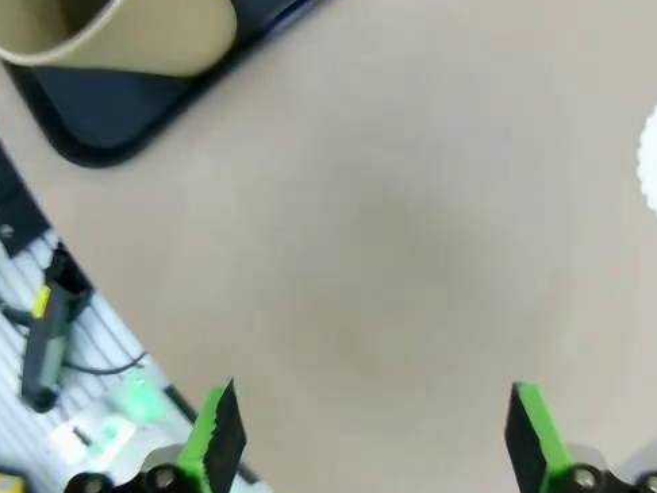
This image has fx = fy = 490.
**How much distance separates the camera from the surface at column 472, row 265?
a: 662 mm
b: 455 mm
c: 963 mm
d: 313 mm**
d: 313 mm

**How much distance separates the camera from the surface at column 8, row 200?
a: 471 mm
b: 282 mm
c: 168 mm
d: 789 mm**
a: 471 mm

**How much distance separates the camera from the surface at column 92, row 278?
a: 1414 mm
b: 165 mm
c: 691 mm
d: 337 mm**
d: 337 mm

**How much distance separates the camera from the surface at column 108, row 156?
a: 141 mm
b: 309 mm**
b: 309 mm

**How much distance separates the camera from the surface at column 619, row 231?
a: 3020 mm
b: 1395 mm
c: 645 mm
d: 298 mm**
d: 298 mm

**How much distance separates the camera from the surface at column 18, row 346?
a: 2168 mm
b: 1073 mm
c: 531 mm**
c: 531 mm

